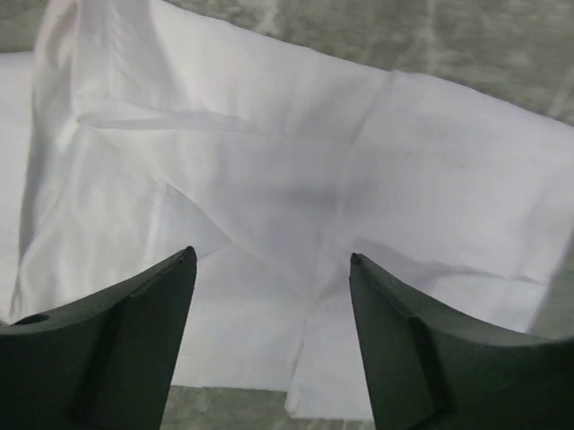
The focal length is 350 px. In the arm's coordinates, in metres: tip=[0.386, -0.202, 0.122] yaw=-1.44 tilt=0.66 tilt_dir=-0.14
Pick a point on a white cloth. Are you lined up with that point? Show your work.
White cloth: at (188, 129)
Where the gripper would land if it went straight down: (248, 203)
Gap right in the image ~ -0.039 m
Gap up in the image ~ 0.053 m
Image right, in the arm's axes = (cos(yaw), sin(yaw)) = (cos(-1.44), sin(-1.44)) = (0.130, -0.991)
Image up, in the arm's axes = (-sin(yaw), cos(yaw)) = (0.991, 0.130)
Move = gap right * image right + gap up * image up = -0.039 * (0.130, -0.991) + 0.053 * (0.991, 0.130) = (0.047, 0.046) m
Goal = tip + move = (0.386, -0.202) + (0.047, 0.046) = (0.433, -0.156) m
Distance to move = sqrt(0.047**2 + 0.046**2) = 0.066 m
Lined up (within 0.02 m)? 0.066 >= 0.02, so no
